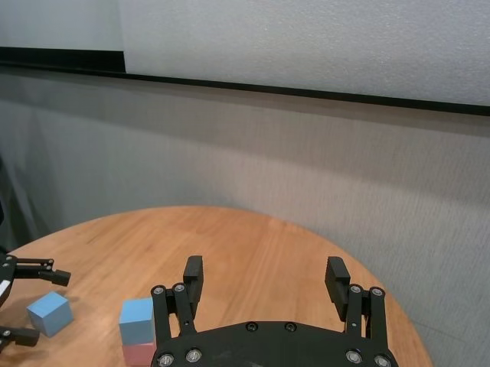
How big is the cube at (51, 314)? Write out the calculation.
True span ≈ 4.2 cm
Edge pixels: (41, 298), (61, 329)
Span in the image = √((61 − 41)² + (329 − 298)²) = 37 px
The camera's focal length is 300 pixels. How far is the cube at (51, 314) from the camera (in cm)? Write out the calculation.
Distance from the camera = focal length × true span ÷ span in the image = 300 × 4.2 ÷ 37 = 34.1 cm
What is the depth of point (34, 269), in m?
0.355
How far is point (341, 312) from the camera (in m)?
0.143
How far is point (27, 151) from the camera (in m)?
1.108
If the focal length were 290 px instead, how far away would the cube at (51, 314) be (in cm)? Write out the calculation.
Distance from the camera = focal length × true span ÷ span in the image = 290 × 4.2 ÷ 37 = 32.9 cm
